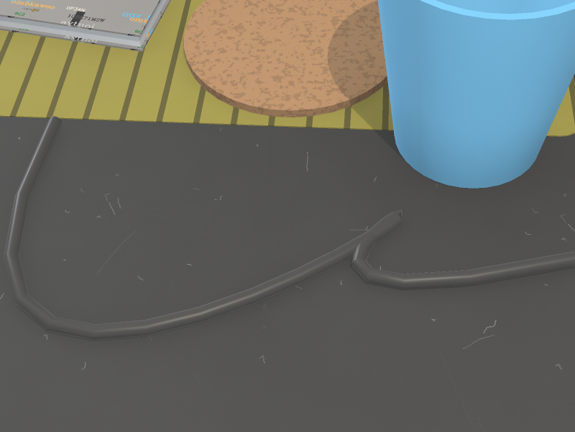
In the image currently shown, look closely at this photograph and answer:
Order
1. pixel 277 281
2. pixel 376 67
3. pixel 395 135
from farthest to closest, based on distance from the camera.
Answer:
pixel 376 67, pixel 395 135, pixel 277 281

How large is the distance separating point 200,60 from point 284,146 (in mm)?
63

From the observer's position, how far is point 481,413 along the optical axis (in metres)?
0.321

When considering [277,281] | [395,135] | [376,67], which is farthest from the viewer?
[376,67]

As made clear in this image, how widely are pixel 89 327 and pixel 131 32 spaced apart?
0.158m

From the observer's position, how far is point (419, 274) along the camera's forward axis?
35.2 centimetres

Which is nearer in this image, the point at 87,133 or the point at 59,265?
the point at 59,265

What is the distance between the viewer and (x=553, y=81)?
341 mm

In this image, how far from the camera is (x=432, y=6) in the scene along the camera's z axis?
0.313 metres

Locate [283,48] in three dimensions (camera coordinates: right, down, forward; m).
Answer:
(-0.002, -0.075, 0.439)

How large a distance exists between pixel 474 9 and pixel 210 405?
7.55 inches

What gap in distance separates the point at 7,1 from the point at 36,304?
0.178m

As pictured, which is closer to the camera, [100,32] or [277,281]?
[277,281]

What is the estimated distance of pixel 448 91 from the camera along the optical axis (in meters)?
0.342

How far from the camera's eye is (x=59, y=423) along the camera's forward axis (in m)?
0.323

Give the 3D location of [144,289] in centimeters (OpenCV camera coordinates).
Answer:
(-5.3, 2.7, 35.9)

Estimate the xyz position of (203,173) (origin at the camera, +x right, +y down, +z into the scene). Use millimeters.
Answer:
(-34, -17, 396)

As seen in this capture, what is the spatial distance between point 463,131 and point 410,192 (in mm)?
39

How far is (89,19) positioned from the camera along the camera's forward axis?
44.8 centimetres

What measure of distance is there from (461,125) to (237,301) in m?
0.103

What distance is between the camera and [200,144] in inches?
16.02

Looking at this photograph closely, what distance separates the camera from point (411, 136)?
37.8 cm
